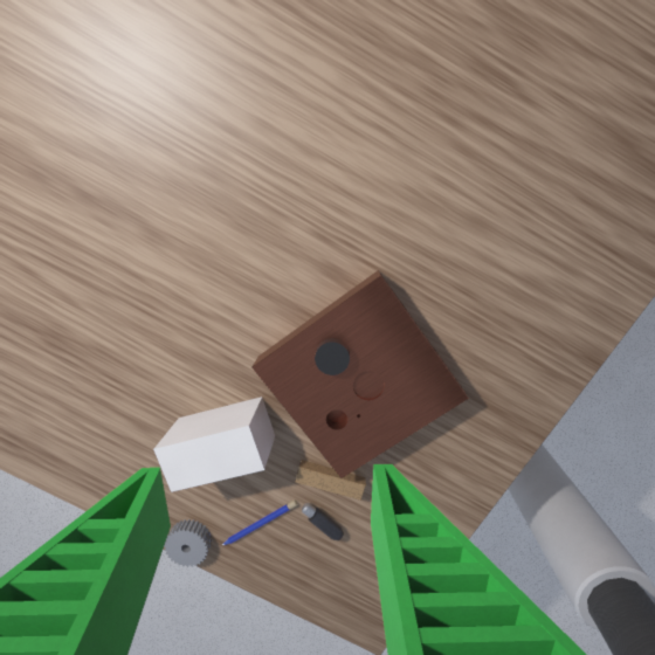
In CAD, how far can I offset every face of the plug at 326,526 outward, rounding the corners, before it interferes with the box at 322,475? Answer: 2.7 cm
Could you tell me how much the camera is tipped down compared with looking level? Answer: 75°
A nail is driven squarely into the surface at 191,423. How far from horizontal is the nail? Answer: 0°
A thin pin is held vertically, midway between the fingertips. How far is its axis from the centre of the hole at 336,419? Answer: 15.0 cm
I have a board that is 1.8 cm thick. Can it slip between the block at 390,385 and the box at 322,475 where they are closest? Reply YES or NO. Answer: NO
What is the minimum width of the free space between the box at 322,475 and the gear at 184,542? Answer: 13.0 cm
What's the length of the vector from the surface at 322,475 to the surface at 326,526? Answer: 6.5 cm
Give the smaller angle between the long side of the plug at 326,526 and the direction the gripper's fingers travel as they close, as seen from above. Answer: 43°
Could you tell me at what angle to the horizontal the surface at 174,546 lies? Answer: 1°
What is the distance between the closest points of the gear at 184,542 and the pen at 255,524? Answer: 1.3 cm
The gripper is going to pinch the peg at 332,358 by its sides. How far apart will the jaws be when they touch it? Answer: 3.3 cm
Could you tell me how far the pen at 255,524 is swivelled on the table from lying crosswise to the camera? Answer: 34°
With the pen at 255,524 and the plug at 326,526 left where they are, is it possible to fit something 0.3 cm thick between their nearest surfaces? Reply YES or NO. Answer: YES
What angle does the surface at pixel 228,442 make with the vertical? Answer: 90°
